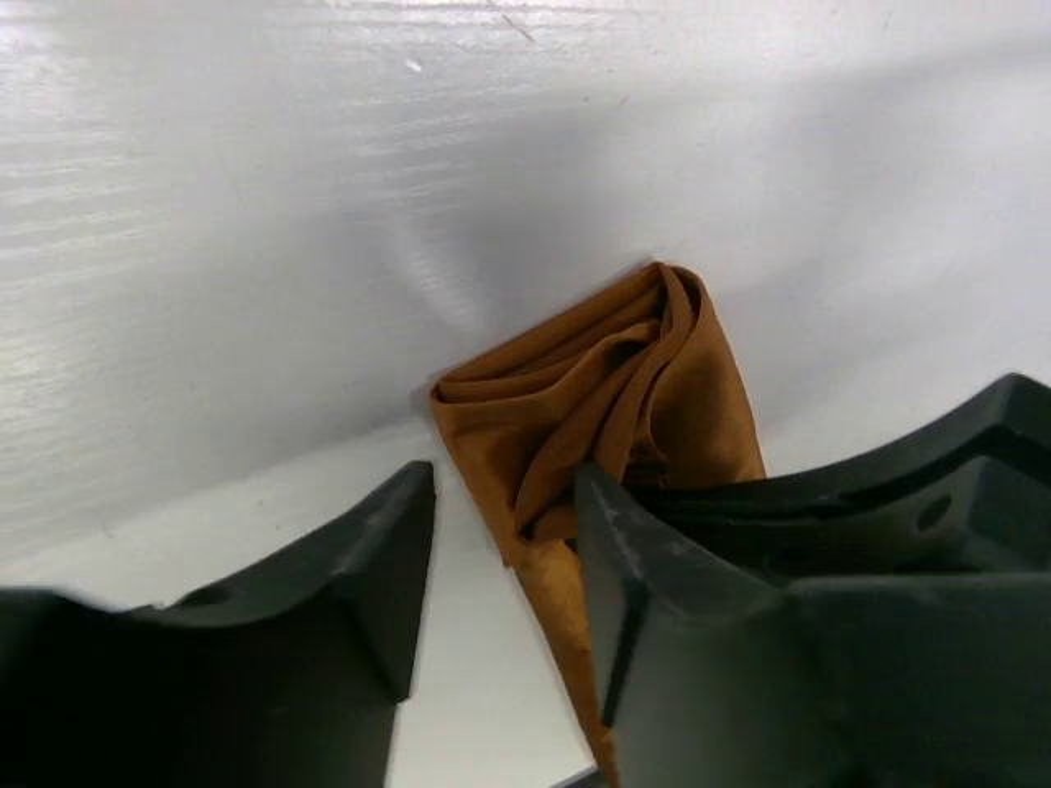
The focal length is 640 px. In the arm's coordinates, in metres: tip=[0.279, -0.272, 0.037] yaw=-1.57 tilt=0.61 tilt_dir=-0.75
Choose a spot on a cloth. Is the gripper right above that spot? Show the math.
Cloth: pixel (626, 381)
Where the gripper would land: (473, 434)
Offset right in the picture ≈ 0.040 m
Offset up in the picture ≈ 0.010 m
Picture right, in the arm's axes = (cos(yaw), sin(yaw)) = (cos(-1.57), sin(-1.57)) = (0.001, -1.000)
Picture up, in the arm's axes = (-sin(yaw), cos(yaw)) = (1.000, 0.001)
Move = offset right × picture right + offset up × picture up = 0.040 × (0.001, -1.000) + 0.010 × (1.000, 0.001) = (0.010, -0.040) m
Goal = tip + move = (0.279, -0.272) + (0.010, -0.040) = (0.289, -0.312) m
Distance to move = √(0.010² + (-0.040)²) = 0.041 m
Lined up (within 0.02 m)? 0.041 ≥ 0.02, so no
